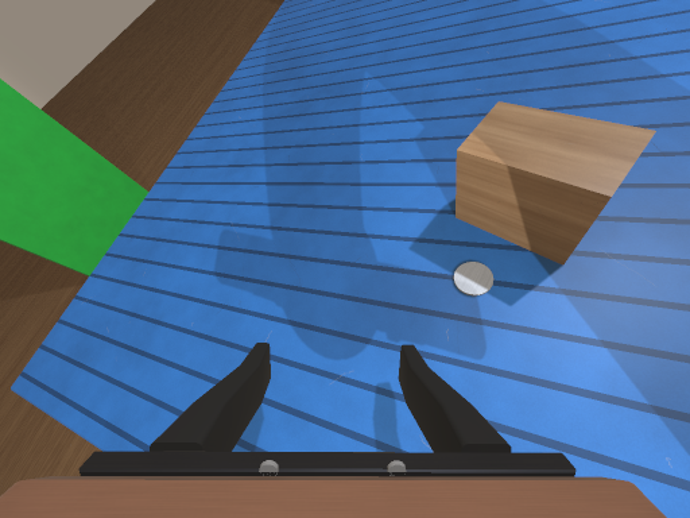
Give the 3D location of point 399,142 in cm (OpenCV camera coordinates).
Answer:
(4.9, -10.5, 25.7)

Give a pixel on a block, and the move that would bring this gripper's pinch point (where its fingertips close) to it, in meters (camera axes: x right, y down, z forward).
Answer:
(542,176), offset (0.094, -0.088, -0.011)

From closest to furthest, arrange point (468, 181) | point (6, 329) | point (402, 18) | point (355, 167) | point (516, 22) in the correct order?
1. point (468, 181)
2. point (355, 167)
3. point (516, 22)
4. point (402, 18)
5. point (6, 329)

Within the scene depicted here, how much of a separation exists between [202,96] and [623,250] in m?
2.389

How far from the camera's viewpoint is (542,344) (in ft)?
0.494

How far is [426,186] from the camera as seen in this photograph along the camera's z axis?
22.4 centimetres

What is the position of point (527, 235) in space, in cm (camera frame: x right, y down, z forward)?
(10.6, -1.4, 16.7)

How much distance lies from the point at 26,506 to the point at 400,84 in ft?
1.171

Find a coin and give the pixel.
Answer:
(473, 278)

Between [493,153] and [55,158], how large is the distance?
5.234 ft

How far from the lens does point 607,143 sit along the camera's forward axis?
12.8 centimetres

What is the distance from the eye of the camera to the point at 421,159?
0.784ft

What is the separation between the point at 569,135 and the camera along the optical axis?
0.445 feet

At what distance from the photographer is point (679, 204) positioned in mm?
162

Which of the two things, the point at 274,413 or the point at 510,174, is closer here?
the point at 510,174

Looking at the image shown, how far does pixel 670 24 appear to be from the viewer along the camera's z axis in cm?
22.5

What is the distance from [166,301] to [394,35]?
1.281ft

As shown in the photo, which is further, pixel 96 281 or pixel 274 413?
pixel 96 281

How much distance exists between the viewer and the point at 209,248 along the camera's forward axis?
26.8 cm
